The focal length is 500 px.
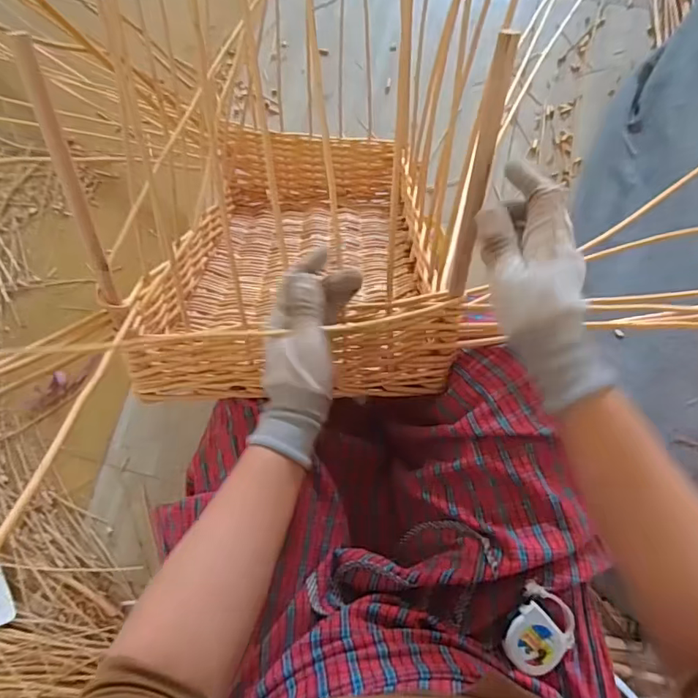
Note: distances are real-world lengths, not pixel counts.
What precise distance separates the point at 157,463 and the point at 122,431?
90 millimetres

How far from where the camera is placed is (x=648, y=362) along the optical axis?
2.799ft

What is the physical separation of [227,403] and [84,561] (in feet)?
1.673

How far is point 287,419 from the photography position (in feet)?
1.482

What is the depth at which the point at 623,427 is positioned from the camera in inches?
13.70

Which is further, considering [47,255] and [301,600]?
[47,255]

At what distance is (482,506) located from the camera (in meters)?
0.484

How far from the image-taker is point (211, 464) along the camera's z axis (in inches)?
22.01

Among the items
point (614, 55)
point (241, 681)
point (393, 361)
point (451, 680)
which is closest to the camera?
point (451, 680)

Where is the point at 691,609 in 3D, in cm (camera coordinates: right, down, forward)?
(22.5, 17.1, 33.2)

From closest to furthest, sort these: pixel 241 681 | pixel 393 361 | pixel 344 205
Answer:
pixel 241 681
pixel 393 361
pixel 344 205

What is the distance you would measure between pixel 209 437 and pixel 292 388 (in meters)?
0.196

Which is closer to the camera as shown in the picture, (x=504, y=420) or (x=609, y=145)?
(x=504, y=420)

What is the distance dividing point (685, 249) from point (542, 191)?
63.9 cm

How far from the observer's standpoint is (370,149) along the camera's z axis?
3.016 ft

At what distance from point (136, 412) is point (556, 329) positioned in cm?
81.0

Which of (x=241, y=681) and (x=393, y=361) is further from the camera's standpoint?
(x=393, y=361)

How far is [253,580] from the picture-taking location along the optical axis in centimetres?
38.8

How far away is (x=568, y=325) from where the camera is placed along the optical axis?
1.206 feet

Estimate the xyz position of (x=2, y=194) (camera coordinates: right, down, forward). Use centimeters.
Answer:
(-69.7, -31.1, 101.4)

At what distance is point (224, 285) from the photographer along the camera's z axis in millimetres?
743

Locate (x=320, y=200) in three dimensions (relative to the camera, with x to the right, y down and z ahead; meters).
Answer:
(-0.055, -0.288, 0.979)

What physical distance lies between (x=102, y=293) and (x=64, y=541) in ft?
1.984
